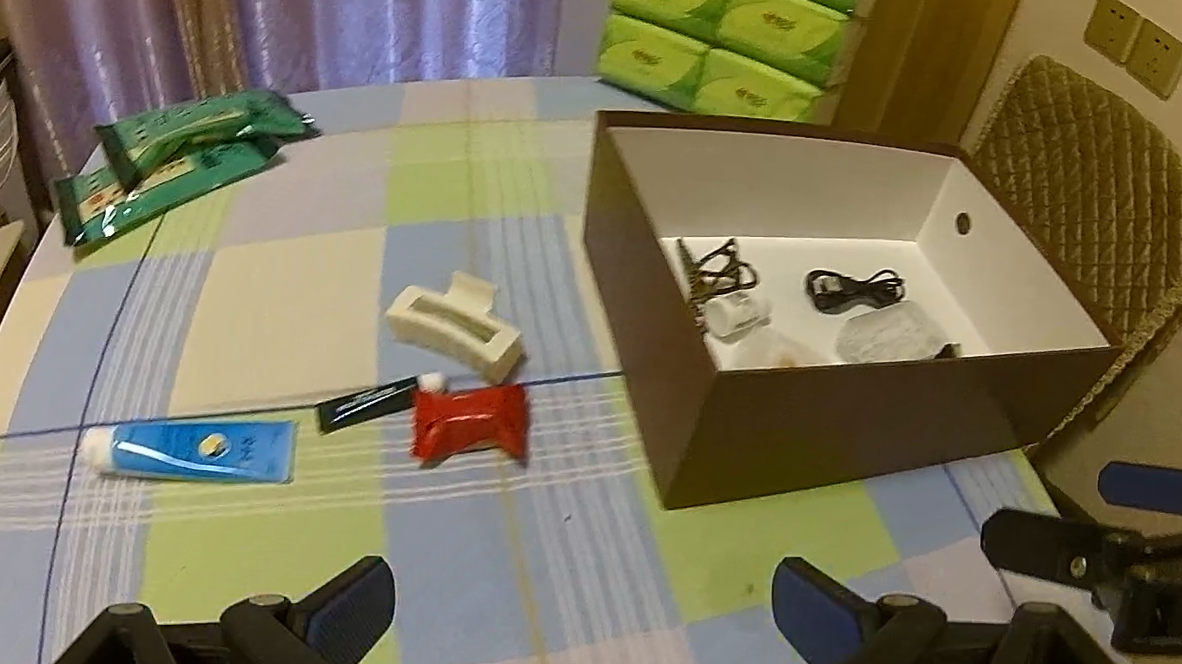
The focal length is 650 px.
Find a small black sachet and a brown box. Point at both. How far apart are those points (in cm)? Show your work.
Small black sachet: pixel (367, 405), depth ≈ 38.2 cm
Brown box: pixel (901, 412), depth ≈ 32.8 cm
Offset across the image ≈ 30.8 cm
Depth offset = 38.2 - 32.8 = 5.4 cm
Total distance = sqrt(offset across the image^2 + depth offset^2) = sqrt(30.8^2 + 5.4^2) = 31.3 cm
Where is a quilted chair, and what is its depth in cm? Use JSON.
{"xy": [1110, 204], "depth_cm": 60.8}
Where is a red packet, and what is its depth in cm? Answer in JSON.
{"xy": [472, 425], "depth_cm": 36.3}
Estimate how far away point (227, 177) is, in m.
0.51
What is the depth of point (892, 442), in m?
0.36
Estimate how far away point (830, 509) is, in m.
0.38
